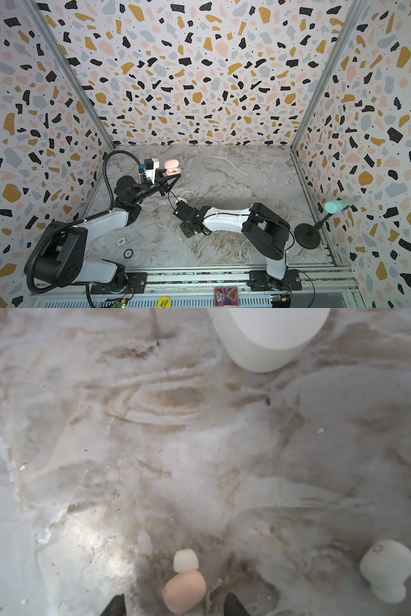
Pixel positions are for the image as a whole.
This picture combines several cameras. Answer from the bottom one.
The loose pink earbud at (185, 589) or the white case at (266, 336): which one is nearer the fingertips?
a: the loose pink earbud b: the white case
a
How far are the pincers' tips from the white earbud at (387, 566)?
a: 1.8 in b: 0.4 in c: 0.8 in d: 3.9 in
d
